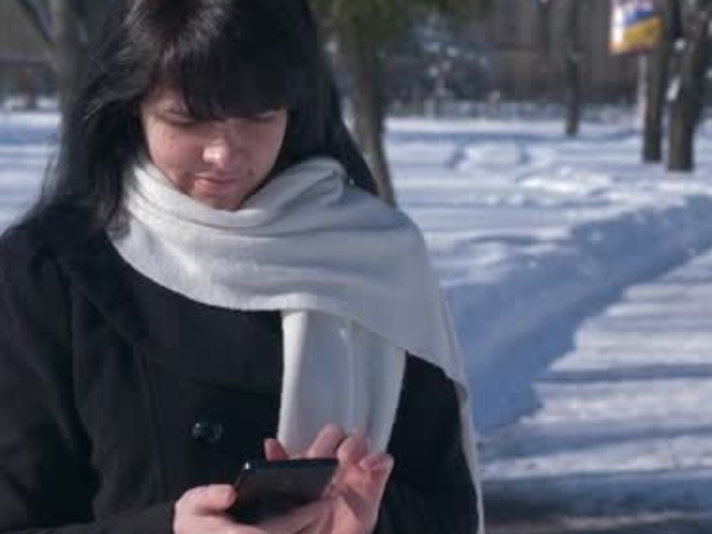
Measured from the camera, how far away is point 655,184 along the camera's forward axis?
23.6 metres

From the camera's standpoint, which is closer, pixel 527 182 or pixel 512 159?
pixel 527 182

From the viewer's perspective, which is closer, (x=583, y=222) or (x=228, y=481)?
(x=228, y=481)

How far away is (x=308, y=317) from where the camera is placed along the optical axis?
6.81 ft

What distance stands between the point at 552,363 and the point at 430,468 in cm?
773

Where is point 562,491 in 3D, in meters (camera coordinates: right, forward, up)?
(0.78, 7.07, -0.84)

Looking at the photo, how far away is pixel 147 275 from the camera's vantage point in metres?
2.05

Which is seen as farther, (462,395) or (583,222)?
(583,222)

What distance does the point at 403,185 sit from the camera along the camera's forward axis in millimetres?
21624

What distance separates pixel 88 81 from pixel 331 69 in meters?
0.29

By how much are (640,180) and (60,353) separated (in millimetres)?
23189

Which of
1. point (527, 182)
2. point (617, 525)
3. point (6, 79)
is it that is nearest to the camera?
point (617, 525)

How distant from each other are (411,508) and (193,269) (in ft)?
1.16

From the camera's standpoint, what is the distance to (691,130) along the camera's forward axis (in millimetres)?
27697

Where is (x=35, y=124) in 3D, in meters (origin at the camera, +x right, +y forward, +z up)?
(-6.97, 40.61, 3.09)

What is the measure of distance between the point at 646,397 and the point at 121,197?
7.03 meters

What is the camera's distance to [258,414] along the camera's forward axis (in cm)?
202

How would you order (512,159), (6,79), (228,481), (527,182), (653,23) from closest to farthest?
(228,481), (527,182), (512,159), (653,23), (6,79)

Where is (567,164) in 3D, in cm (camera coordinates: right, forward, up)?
(321, 2850, 155)

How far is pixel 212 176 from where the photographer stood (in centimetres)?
204

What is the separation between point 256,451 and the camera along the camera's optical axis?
2012 millimetres

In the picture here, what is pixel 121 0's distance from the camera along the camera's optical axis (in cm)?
209

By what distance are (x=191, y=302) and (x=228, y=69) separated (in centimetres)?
26
